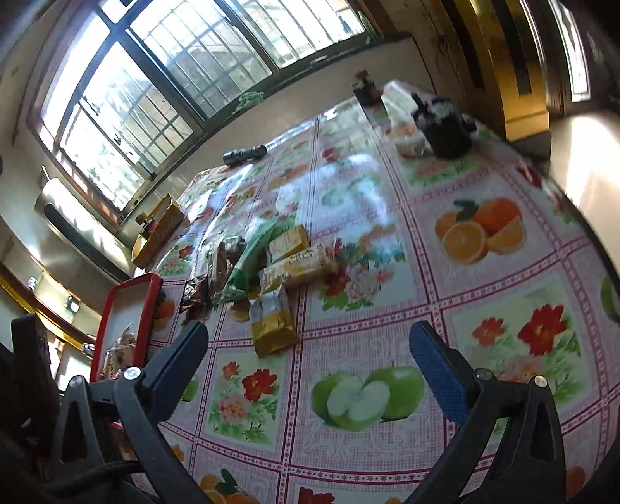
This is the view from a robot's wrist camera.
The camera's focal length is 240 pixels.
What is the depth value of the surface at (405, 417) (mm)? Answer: I'd estimate 120 millimeters.
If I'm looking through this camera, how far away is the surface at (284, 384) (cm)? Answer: I'd say 18.4 centimeters.
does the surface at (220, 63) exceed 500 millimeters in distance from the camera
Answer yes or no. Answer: Yes.
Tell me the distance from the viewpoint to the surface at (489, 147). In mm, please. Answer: Approximately 205 millimeters.
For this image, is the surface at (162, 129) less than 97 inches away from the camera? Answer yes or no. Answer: Yes.
